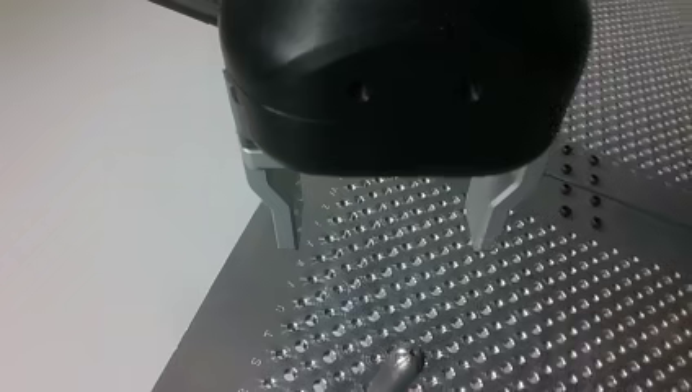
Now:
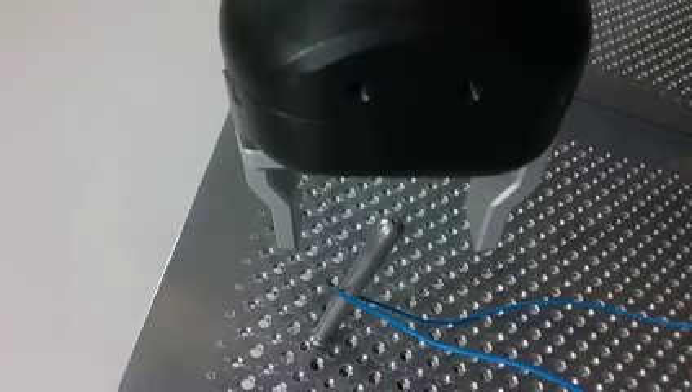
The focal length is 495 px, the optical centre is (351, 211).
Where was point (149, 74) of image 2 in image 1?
[190, 153]
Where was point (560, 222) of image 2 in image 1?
[622, 351]
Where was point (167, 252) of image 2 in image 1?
[172, 342]
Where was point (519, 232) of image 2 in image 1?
[573, 358]
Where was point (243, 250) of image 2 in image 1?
[255, 349]
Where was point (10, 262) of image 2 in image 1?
[9, 336]
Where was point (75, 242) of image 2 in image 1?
[80, 322]
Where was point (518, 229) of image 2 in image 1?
[571, 354]
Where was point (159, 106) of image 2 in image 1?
[194, 186]
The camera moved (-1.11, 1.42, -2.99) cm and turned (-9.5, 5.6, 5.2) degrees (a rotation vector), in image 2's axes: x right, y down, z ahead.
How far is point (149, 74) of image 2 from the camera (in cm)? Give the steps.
Same point in image 1: (190, 153)
Lens distortion: small
Corrected for the turn = (190, 153) rotated by (9.5, -5.6, -5.2) degrees = (119, 82)
Parallax in x = 119 - 149 = -30 px
Pixels from centre = 119 - 351 = -232 px
Depth = (focal length * move right - pixels from centre * move ahead) / parallax = (495 * (-1.11) - (-232) * (-2.99)) / (-30) = (-549.45 - 693.68) / (-30) = -1243.13 / (-30) = 41.4 cm
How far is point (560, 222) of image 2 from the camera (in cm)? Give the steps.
Same point in image 1: (622, 351)
Lens distortion: small
Corrected for the turn = (622, 351) rotated by (9.5, -5.6, -5.2) degrees = (563, 240)
Parallax in y = 240 - 222 = 18 px
Pixels from centre = 240 - 211 = 29 px
Depth = (focal length * move down - pixels from centre * move ahead) / parallax = (495 * 1.42 - 29 * (-2.99)) / 18 = (702.9 - (-86.71)) / 18 = 789.61 / 18 = 43.9 cm
